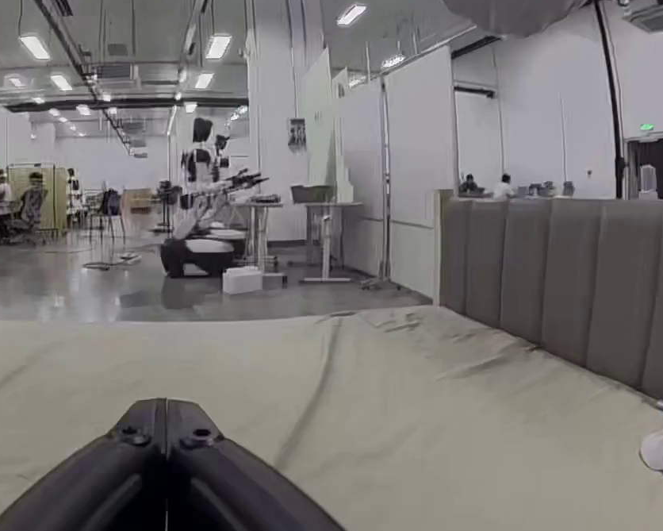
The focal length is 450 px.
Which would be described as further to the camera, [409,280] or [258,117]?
[258,117]

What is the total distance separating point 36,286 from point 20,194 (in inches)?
148.52

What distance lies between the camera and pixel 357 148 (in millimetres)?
4361

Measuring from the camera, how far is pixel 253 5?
19.950 ft

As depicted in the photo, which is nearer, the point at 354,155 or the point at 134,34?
the point at 354,155

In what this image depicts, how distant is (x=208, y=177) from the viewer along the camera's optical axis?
13.575 ft

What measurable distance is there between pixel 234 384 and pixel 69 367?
0.353 metres

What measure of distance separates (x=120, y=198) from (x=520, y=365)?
741.3 centimetres

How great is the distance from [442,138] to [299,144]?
375.3cm

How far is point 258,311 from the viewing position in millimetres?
3207

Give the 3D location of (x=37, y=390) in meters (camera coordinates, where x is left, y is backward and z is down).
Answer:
(0.516, -0.684, 0.248)

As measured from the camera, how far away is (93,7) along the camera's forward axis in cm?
745.2

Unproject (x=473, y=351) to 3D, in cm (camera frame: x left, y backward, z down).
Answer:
(-34.7, -106.9, 20.2)

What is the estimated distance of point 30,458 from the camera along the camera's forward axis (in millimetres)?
482

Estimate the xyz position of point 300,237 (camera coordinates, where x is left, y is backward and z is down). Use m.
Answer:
(0.426, -6.412, -0.388)

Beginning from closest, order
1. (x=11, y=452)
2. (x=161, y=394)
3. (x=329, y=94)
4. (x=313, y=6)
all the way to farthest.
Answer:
(x=11, y=452) < (x=161, y=394) < (x=329, y=94) < (x=313, y=6)

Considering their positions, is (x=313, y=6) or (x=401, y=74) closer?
(x=401, y=74)

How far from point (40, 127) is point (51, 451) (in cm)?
885.7

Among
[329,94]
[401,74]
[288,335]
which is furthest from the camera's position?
[329,94]

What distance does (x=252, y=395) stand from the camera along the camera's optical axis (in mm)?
805

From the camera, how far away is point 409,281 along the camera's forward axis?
3683 millimetres

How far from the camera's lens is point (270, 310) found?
322.7 centimetres

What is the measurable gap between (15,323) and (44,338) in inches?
7.29
